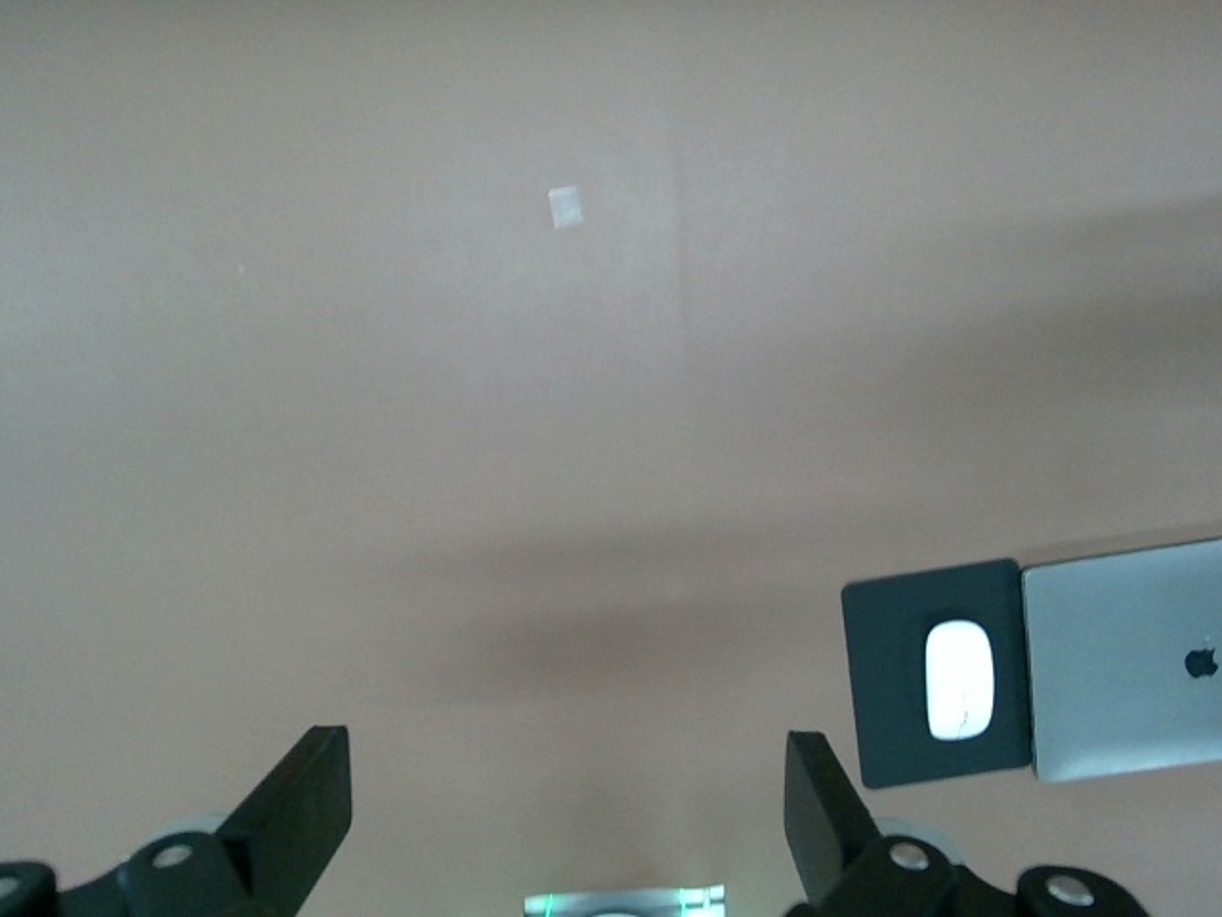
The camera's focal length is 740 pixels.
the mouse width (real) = 6.1 cm
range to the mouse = 66.5 cm
